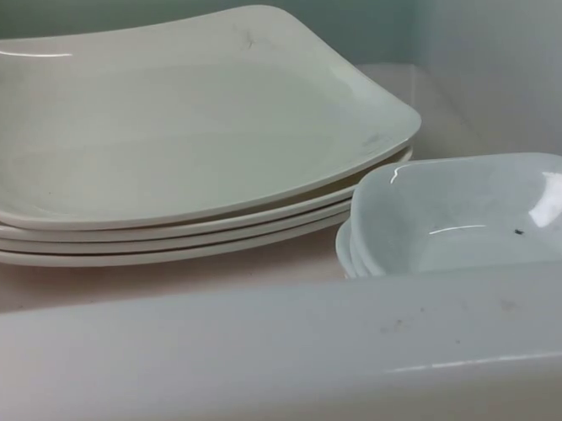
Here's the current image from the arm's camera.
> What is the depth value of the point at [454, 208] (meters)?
0.356 m
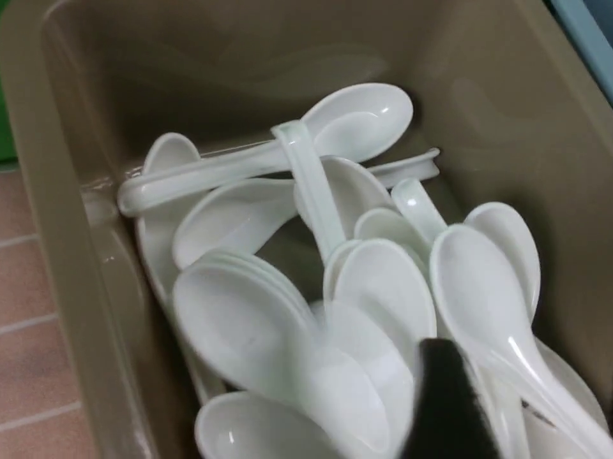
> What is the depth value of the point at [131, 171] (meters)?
0.268 m
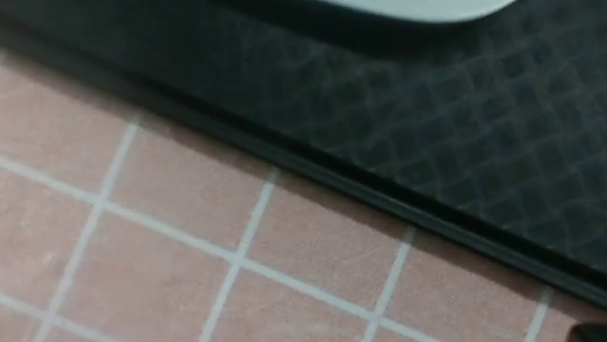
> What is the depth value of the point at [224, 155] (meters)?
0.279 m
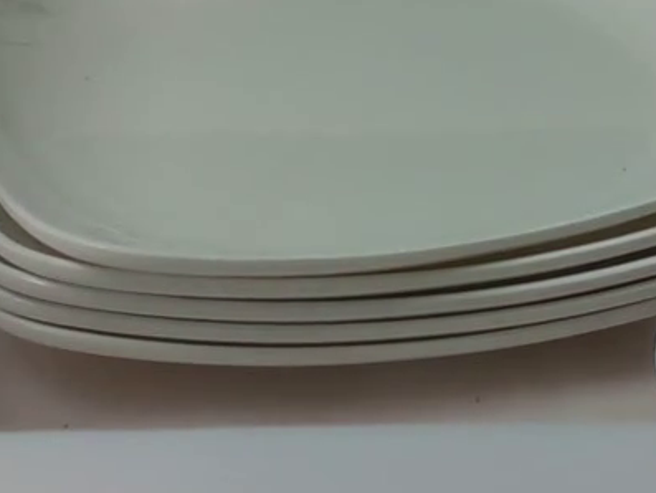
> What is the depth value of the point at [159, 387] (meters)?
0.394 m
